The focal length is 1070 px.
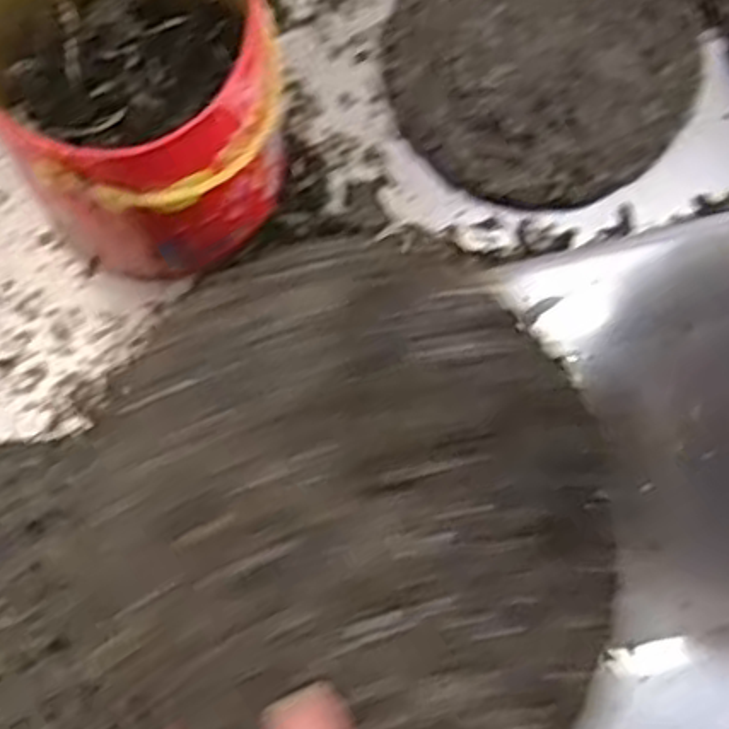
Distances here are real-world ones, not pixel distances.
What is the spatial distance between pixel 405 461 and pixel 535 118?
1.292 ft

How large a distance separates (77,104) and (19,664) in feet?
1.084

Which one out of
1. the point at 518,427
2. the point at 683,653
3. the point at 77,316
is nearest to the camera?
the point at 518,427

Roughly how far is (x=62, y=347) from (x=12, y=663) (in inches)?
10.34

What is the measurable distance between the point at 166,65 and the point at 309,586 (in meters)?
0.370

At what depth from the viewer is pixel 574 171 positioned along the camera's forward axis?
0.699 metres

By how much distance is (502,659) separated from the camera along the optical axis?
1.249 feet

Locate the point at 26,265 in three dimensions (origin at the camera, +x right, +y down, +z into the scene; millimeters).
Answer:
(-221, -65, 685)

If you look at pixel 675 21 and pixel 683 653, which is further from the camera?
pixel 675 21

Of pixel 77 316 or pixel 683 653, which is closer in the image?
pixel 683 653

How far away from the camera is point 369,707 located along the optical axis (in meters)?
0.367

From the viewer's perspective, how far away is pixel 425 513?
380 mm

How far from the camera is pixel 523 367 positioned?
1.284 feet

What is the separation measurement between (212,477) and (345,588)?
61mm

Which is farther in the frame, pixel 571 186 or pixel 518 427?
pixel 571 186

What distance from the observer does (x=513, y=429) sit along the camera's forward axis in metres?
0.388

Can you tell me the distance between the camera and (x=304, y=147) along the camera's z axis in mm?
716

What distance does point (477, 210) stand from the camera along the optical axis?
0.703m

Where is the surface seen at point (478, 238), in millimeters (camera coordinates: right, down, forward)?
(73, -82, 697)

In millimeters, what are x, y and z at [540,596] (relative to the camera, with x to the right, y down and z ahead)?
(62, 83, 385)

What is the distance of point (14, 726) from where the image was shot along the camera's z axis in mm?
449

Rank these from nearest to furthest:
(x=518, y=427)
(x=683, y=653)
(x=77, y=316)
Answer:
(x=518, y=427) → (x=683, y=653) → (x=77, y=316)

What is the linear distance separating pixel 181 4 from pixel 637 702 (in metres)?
0.473
